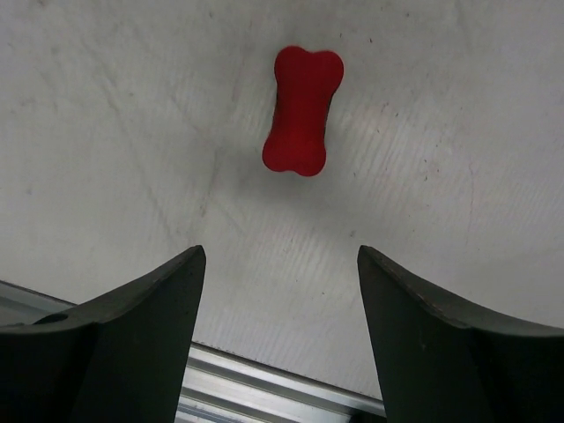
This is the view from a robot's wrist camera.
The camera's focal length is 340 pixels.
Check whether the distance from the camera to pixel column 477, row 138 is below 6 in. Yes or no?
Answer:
no
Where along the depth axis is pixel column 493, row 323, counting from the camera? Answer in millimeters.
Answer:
73 mm
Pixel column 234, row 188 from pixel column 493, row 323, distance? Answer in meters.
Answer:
0.183 m
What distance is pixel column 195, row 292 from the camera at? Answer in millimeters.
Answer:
136 mm
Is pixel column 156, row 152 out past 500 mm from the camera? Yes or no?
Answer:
no
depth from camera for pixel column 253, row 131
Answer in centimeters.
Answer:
22.2 cm
